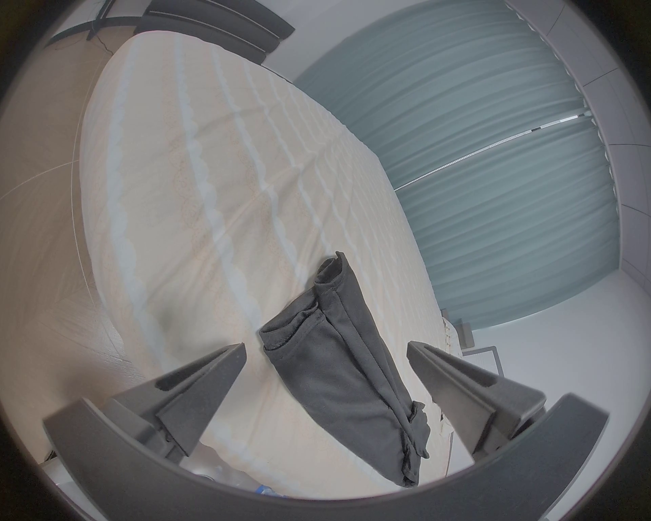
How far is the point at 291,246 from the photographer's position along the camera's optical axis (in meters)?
0.201

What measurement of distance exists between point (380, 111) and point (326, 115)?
1143mm

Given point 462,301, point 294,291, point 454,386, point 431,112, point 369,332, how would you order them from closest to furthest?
point 454,386 → point 294,291 → point 369,332 → point 431,112 → point 462,301

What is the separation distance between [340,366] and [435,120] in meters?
1.778

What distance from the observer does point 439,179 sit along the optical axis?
4.055 feet

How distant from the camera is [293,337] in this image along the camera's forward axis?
14.0 cm

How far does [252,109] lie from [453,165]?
158.1 centimetres

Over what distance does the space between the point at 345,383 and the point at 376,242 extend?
0.336m

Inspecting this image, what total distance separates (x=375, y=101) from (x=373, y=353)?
1862 millimetres

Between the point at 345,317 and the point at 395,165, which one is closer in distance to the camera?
the point at 345,317

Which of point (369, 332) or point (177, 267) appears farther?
point (369, 332)

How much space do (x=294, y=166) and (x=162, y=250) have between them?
21.7cm

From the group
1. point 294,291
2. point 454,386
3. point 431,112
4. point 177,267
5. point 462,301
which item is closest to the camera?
point 454,386

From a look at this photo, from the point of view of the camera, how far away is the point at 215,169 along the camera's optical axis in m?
0.144

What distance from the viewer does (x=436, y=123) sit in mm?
1062

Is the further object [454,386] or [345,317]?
[345,317]

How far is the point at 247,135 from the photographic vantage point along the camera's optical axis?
0.624 feet

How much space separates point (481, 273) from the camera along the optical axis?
4.320 feet

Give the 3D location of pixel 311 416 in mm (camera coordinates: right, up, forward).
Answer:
(-14, -155, 139)

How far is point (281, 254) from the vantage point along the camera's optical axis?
0.185 metres

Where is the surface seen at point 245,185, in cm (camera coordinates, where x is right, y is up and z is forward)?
(-8.5, 8.0, 16.9)

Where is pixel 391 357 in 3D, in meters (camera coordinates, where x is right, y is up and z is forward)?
(0.124, -0.181, 0.292)

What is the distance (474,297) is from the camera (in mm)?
1422
